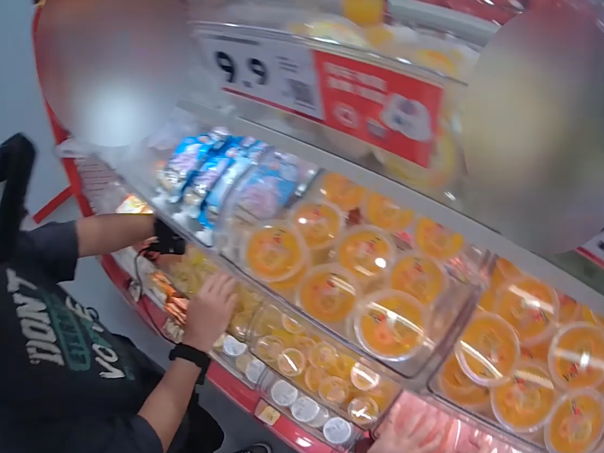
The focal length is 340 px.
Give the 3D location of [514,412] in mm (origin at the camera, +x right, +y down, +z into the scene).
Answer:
(195, 171, 227)

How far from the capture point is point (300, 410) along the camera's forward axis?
70.4cm

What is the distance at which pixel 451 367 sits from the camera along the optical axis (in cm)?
28.8

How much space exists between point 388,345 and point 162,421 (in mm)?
364

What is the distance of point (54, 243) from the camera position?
45.0cm

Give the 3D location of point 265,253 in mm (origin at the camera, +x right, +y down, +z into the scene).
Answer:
(-40, 30, 372)

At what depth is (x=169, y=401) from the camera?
44.0 cm

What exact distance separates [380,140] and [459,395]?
0.867ft

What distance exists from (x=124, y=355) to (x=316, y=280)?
426 mm

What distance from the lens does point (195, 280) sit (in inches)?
24.38

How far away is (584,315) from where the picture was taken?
0.898ft

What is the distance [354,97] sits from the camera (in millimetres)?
170

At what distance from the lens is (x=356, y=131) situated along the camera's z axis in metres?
0.190

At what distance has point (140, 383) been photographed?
51.8 centimetres

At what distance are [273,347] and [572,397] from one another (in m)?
0.454

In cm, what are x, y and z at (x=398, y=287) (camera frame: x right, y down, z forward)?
(11.2, 7.0, 37.0)
